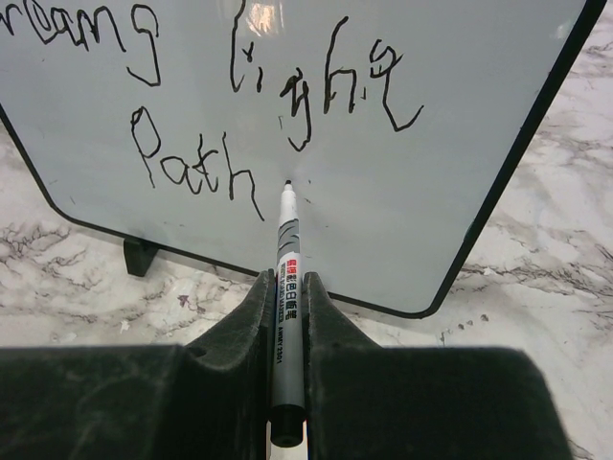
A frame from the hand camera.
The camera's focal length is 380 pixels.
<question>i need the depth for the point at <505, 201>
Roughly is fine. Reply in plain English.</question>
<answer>From the lens, the point at <505, 201> is about 12 in away.</answer>
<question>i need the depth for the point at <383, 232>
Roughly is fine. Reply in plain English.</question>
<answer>From the lens, the point at <383, 232> is about 8 in away.</answer>
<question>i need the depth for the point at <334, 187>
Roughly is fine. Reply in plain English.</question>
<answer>From the lens, the point at <334, 187> is about 8 in away.</answer>
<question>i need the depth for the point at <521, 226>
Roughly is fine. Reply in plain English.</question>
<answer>From the lens, the point at <521, 226> is about 12 in away.</answer>
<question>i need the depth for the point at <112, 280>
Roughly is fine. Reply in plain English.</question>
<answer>From the lens, the point at <112, 280> is about 12 in away.</answer>
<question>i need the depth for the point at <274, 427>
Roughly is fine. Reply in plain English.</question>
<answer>From the lens, the point at <274, 427> is about 4 in away.</answer>
